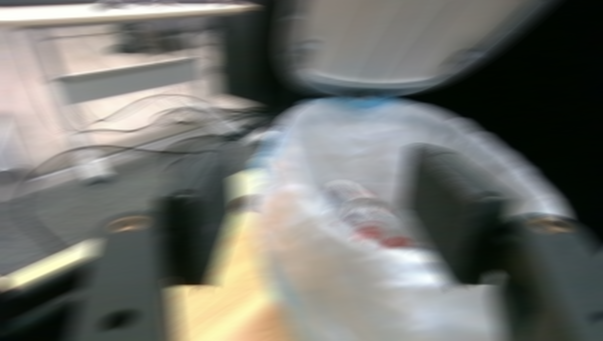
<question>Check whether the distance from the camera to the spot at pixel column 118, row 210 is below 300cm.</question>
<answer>yes</answer>
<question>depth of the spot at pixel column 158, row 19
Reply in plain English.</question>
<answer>Maybe 127.8cm.</answer>
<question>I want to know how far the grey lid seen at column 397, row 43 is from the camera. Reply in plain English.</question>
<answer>26.7cm, roughly.</answer>
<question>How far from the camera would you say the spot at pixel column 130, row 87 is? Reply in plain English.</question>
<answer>Roughly 170.8cm.</answer>
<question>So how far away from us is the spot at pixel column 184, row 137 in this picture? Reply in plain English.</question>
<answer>Looks like 186.3cm.</answer>
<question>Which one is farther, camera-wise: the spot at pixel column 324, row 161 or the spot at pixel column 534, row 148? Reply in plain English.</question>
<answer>The spot at pixel column 534, row 148 lies farther out.</answer>
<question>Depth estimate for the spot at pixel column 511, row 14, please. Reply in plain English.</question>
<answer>Depth: 23.7cm.</answer>
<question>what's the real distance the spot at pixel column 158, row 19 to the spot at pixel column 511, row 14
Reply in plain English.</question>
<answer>I get 138.6cm.</answer>
